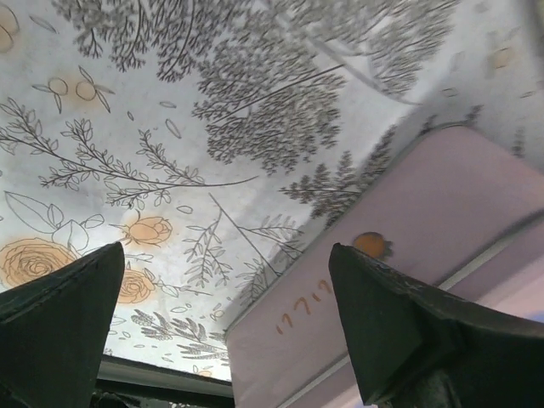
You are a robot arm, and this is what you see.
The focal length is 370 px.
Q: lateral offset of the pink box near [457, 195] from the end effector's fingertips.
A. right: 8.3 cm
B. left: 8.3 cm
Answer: A. right: 8.3 cm
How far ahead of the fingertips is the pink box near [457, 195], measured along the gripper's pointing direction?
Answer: 0.6 cm
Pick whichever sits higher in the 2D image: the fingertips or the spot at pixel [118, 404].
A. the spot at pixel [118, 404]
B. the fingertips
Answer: B. the fingertips
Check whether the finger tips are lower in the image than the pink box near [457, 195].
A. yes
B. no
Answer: A. yes
